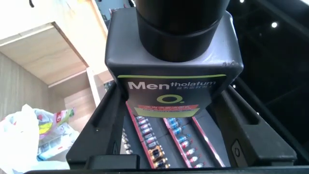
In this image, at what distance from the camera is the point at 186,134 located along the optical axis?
2550mm

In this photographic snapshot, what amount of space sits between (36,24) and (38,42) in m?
0.08

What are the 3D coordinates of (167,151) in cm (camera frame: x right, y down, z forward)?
(23.1, 102.5, 249.0)

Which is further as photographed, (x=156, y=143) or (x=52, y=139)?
(x=156, y=143)

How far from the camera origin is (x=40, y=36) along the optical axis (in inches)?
27.17

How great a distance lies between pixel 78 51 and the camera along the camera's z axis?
32.25 inches

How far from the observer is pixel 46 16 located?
0.67 m

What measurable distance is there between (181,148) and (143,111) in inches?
99.69

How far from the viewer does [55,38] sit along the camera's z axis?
71.9cm

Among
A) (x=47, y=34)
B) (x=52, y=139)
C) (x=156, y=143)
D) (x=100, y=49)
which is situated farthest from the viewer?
(x=156, y=143)

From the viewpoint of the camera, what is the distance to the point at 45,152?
0.50m

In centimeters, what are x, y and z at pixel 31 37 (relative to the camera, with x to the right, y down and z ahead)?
(-52.9, -21.5, 67.9)

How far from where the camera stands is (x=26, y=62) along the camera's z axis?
2.432 feet

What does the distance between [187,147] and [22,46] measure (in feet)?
7.80

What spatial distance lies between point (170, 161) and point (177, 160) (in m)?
0.11

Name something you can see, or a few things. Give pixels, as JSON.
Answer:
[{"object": "dark grey bottle", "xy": [169, 58]}]

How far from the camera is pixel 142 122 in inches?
101.23
